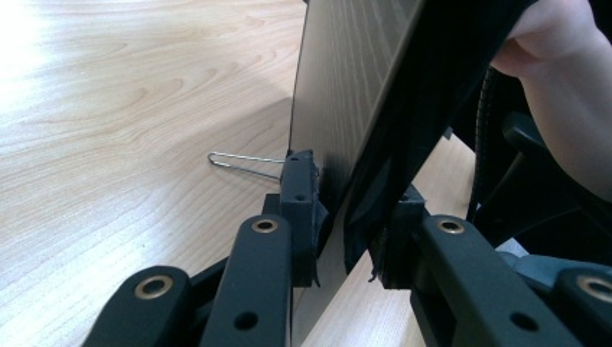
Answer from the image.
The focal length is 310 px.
The scene depth at point (29, 16) is 281 millimeters.
The scene depth at point (91, 126) is 247 millimeters.
The scene depth at point (94, 232) is 205 millimeters.
The scene depth at point (173, 177) is 255 millimeters.
The scene depth at point (111, 107) is 266 millimeters.
The scene depth at point (510, 60) is 237 millimeters.
